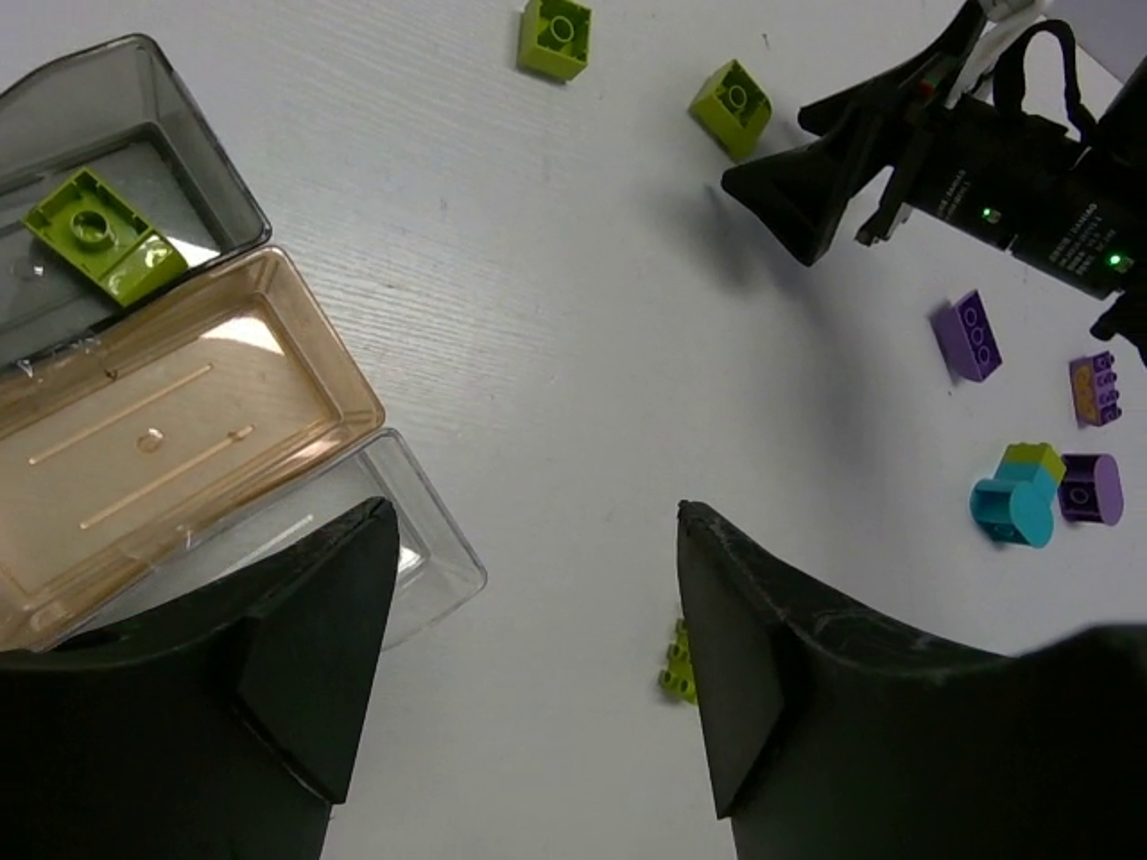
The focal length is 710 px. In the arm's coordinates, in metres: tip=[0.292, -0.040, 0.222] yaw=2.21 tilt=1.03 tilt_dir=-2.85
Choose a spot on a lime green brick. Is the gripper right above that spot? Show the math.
Lime green brick: pixel (560, 36)
Spot straight below the gripper: (334, 491)
Error right in the image ≈ 0.108 m
Error up in the image ≈ 0.242 m
Image right, in the arm's axes = (cos(yaw), sin(yaw)) = (cos(2.21), sin(2.21)) = (-0.597, 0.803)
Image up, in the arm's axes = (-sin(yaw), cos(yaw)) = (-0.803, -0.597)
Move = error right × image right + error up × image up = 0.108 × (-0.597, 0.803) + 0.242 × (-0.803, -0.597) = (-0.259, -0.058) m
Goal = tip + move = (0.292, -0.040) + (-0.259, -0.058) = (0.033, -0.098) m
Distance to move = √((-0.259)² + (-0.058)²) = 0.265 m
Lined up (within 0.02 m)? 0.265 ≥ 0.02, so no
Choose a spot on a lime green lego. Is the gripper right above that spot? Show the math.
Lime green lego: pixel (85, 223)
Spot straight below the gripper: (334, 491)
Error right in the image ≈ -0.102 m
Error up in the image ≈ 0.106 m
Image right, in the arm's axes = (cos(yaw), sin(yaw)) = (cos(2.21), sin(2.21)) = (-0.597, 0.803)
Image up, in the arm's axes = (-sin(yaw), cos(yaw)) = (-0.803, -0.597)
Move = error right × image right + error up × image up = -0.102 × (-0.597, 0.803) + 0.106 × (-0.803, -0.597) = (-0.024, -0.145) m
Goal = tip + move = (0.292, -0.040) + (-0.024, -0.145) = (0.268, -0.185) m
Distance to move = √((-0.024)² + (-0.145)²) = 0.147 m
Lined up (within 0.02 m)? 0.147 ≥ 0.02, so no
